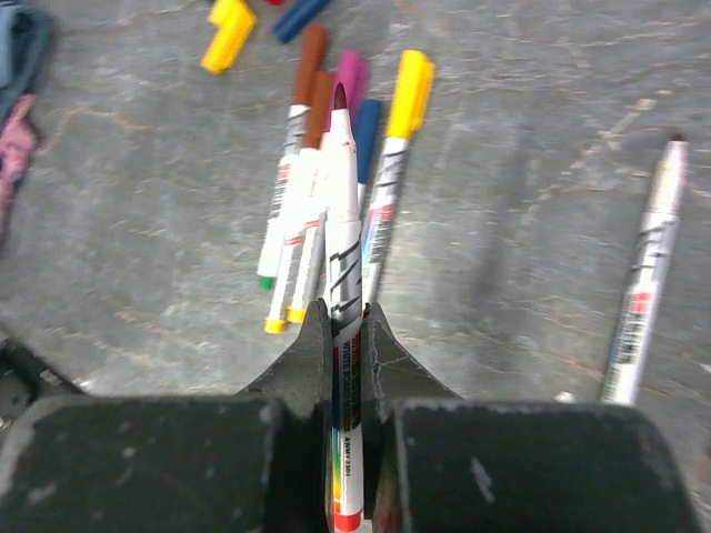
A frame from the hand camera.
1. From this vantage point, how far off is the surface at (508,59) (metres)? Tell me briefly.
From the viewpoint of this photo, the surface at (508,59) is 0.199m away.
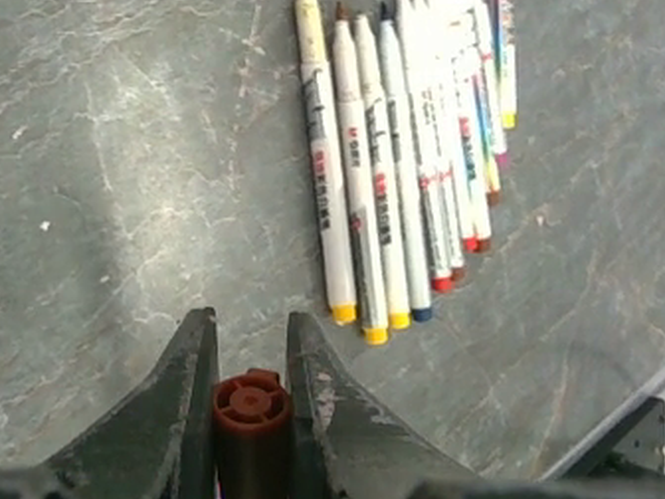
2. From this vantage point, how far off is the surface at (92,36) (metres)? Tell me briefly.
From the viewpoint of this photo, the surface at (92,36) is 0.216m away.
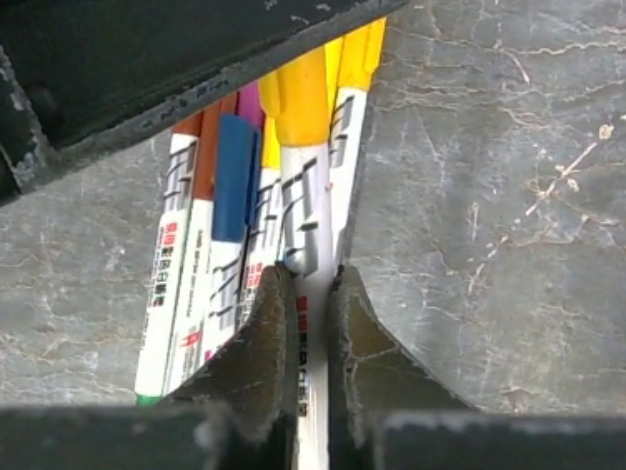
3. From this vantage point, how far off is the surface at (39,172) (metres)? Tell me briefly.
From the viewpoint of this photo, the surface at (39,172) is 0.075m away.
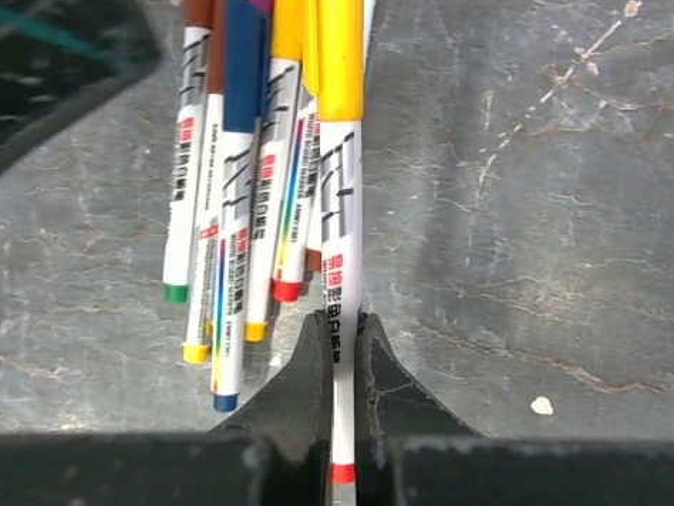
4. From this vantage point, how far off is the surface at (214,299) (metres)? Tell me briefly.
From the viewpoint of this photo, the surface at (214,299) is 0.205m away.
